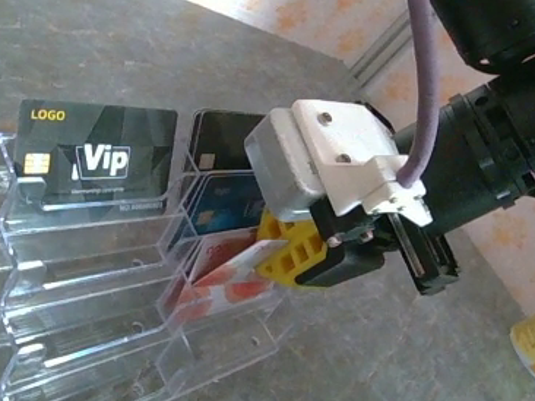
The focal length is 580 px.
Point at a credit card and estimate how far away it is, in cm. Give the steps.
Position in the image: (95, 154)
Edge pixels: (89, 204), (97, 104)
Apparent size = sqrt((97 - 89)^2 + (204 - 104)^2) = 100 px
Actual size: about 4.5 cm
Depth = focal length * actual size / apparent size = 580 * 4.5 / 100 = 26.1 cm
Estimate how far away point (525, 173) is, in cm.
26.3
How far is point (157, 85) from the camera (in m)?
0.515
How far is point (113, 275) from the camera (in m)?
0.271
